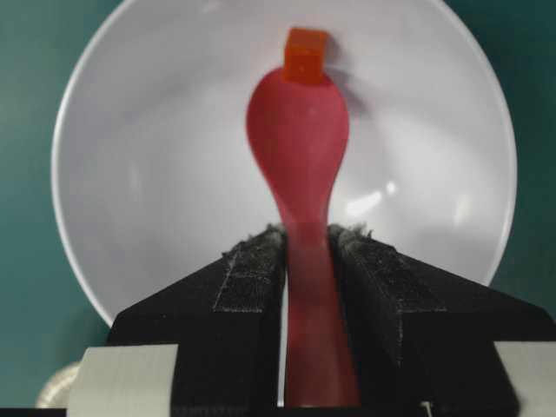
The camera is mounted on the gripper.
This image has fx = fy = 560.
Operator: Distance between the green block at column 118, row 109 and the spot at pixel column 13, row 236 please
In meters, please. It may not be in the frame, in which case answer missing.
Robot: missing
Operator: Point to a red block, then give the depth in meters. It may not be in the frame, in which case answer missing.
Robot: column 305, row 55, 0.194 m
Operator: Is the spot at pixel column 416, row 109 at less than 0.11 m from the camera? Return a boolean.
Robot: False
